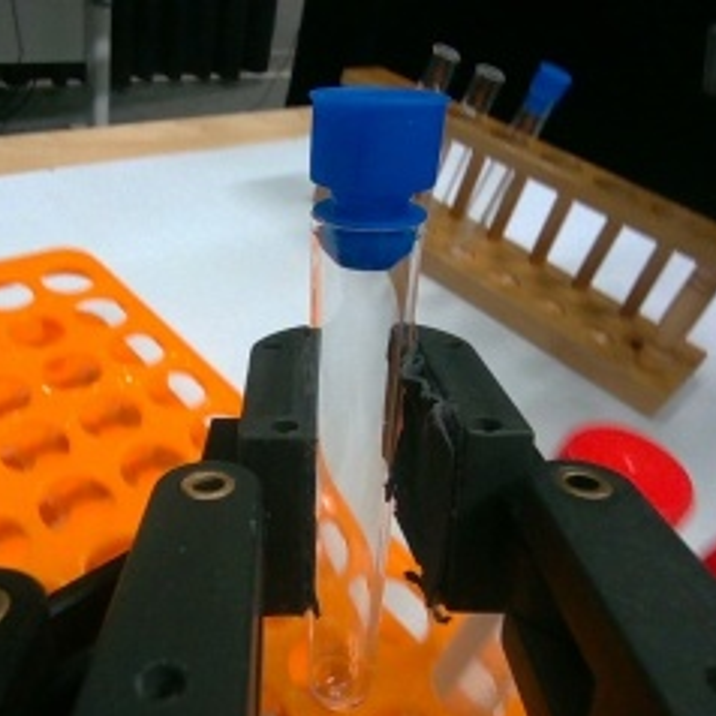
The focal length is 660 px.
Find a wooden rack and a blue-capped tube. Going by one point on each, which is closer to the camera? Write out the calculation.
Wooden rack: pixel (630, 350), depth ≈ 33.7 cm
Blue-capped tube: pixel (377, 127), depth ≈ 6.6 cm
Depths: 6.6 < 33.7
Closer: blue-capped tube
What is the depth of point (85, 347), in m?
0.206
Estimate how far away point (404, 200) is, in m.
0.072
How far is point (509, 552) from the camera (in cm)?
7.8
